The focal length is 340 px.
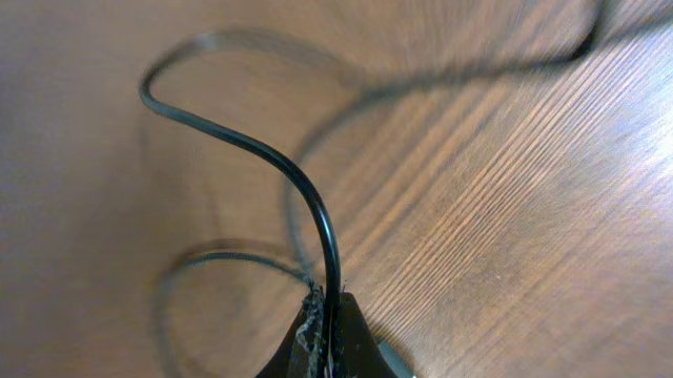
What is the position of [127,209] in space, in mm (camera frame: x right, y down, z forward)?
(-136, 13, 221)

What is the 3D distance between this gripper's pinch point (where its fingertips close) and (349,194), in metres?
0.093

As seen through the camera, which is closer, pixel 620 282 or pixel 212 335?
pixel 620 282

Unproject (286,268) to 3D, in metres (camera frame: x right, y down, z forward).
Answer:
(-0.029, 0.045, 0.197)

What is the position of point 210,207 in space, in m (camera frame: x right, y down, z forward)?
(-0.076, 0.011, 0.205)

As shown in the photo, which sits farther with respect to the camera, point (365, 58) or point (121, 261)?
point (121, 261)

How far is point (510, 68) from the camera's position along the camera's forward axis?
15.6cm

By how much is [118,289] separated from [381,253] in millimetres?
183

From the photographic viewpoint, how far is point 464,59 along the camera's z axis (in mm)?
161

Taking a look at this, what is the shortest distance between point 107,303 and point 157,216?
0.079m

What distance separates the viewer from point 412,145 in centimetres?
17.1

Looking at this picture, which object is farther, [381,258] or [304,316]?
[381,258]

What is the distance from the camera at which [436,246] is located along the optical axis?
174 mm

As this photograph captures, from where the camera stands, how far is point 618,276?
0.509 ft

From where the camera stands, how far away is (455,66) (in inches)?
6.37

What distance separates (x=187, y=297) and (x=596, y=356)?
0.227 metres

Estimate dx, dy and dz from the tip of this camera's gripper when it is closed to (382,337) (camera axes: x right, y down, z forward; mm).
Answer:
(26, 48, 92)

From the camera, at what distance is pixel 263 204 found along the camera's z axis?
196 mm

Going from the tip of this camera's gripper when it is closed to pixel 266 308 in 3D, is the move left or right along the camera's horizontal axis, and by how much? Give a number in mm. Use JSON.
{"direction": "left", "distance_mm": 41}

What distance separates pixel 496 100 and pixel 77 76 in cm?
25.2

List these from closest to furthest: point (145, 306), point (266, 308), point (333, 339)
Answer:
point (333, 339)
point (266, 308)
point (145, 306)

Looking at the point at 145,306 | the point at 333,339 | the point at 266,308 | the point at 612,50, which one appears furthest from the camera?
the point at 145,306

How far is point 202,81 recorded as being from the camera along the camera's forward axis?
196mm

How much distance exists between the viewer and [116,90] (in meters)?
0.212

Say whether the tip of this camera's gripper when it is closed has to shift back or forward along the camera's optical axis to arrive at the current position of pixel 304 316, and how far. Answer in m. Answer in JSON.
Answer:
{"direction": "back", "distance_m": 0.017}

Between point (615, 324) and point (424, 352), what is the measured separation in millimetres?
90

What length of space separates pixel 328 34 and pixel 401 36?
37 mm
